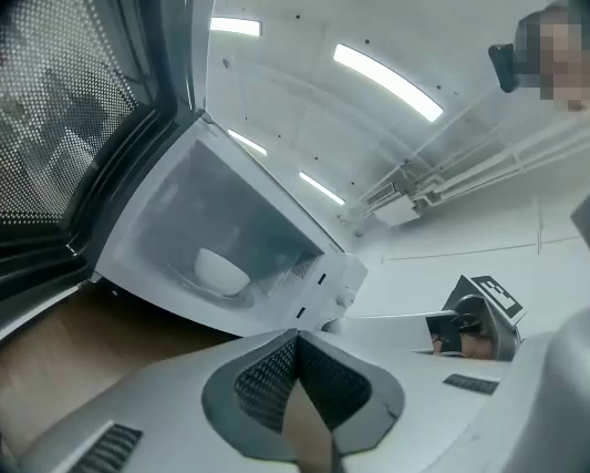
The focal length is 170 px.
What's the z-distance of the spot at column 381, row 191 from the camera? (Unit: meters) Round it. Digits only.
2.8
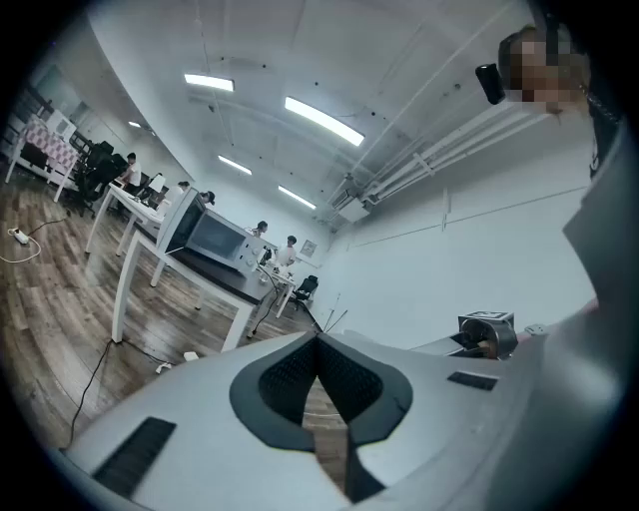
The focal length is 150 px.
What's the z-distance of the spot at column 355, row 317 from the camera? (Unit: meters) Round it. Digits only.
2.2
